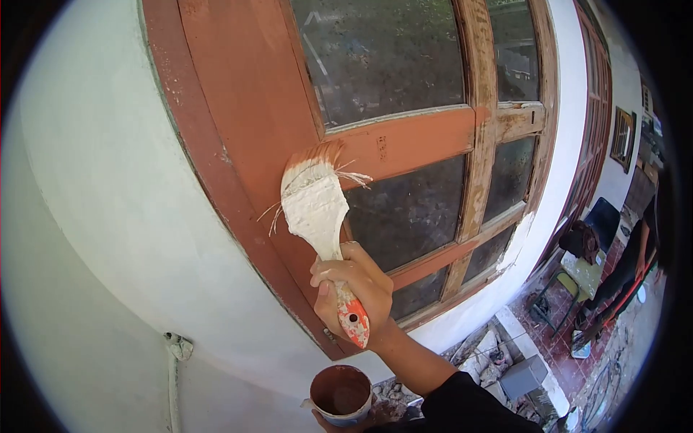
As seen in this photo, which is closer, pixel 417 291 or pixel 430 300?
pixel 417 291

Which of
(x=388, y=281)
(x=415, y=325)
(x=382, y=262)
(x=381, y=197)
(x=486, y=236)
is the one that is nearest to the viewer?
(x=388, y=281)

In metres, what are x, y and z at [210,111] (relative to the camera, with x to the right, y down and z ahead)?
(-0.123, -0.107, 0.176)

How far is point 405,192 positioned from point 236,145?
23.9cm

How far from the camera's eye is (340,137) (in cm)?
23.1

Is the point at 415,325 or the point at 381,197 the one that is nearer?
the point at 381,197

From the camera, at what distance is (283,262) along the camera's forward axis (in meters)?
0.315

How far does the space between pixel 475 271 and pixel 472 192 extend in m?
0.360

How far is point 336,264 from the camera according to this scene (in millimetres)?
184

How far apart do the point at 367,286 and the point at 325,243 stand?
0.182ft

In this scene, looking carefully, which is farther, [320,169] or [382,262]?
[382,262]

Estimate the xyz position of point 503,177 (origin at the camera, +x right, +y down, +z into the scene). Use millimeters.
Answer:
(366, -89, 370)

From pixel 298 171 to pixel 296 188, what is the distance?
0.061 feet

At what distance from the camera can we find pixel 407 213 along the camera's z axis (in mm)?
339

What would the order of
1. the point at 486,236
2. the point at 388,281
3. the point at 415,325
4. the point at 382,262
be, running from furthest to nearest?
the point at 415,325 > the point at 486,236 > the point at 382,262 > the point at 388,281

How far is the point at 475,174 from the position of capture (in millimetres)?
321

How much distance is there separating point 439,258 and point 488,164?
0.219m

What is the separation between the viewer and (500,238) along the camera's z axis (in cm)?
51.1

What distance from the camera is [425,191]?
0.326 meters

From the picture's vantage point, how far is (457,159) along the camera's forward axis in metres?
0.310

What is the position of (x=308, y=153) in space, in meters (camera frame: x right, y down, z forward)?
(-0.027, -0.070, 0.228)

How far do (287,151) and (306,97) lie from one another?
0.061 meters

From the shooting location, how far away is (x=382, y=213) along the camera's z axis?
326 mm
